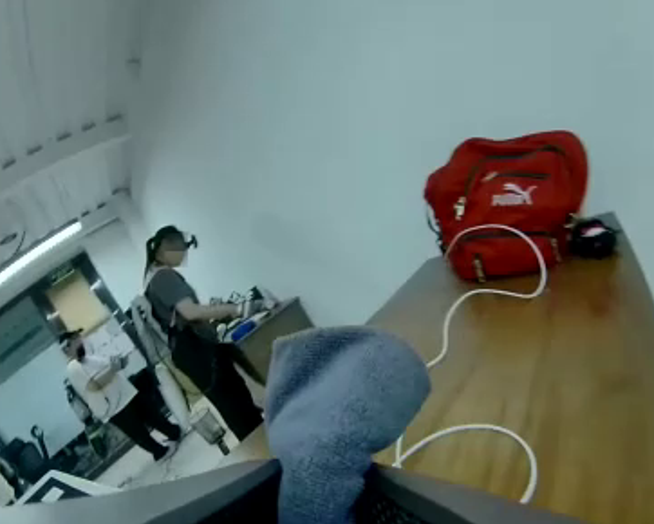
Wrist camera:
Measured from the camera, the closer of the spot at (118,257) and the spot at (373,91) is the spot at (373,91).
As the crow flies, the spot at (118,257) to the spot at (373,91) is 4.05 metres.
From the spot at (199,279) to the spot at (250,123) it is 1.89 metres.
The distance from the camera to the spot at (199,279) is 2.71 metres.
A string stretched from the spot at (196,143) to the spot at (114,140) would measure 1.29 metres.
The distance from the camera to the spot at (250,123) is 1.30 metres.
